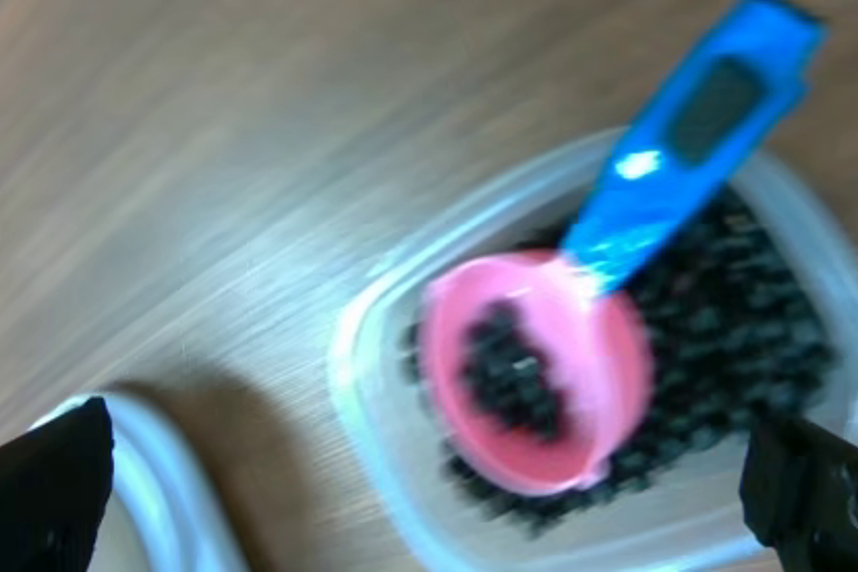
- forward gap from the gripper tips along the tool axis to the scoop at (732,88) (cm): 8
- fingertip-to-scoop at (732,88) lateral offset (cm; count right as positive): +7
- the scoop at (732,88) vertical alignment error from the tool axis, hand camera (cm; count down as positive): -3
